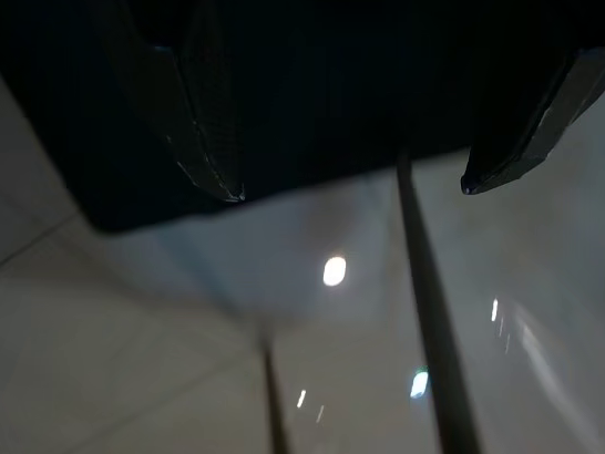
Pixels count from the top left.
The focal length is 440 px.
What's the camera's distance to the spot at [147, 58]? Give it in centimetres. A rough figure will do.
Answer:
7 cm
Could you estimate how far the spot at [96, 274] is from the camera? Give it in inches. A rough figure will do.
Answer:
39 in
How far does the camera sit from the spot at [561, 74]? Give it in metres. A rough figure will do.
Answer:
0.07 m
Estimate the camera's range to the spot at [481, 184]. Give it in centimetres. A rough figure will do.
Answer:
9 cm
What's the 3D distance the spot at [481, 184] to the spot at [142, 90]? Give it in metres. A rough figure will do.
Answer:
0.07 m
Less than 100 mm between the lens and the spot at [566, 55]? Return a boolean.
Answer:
True
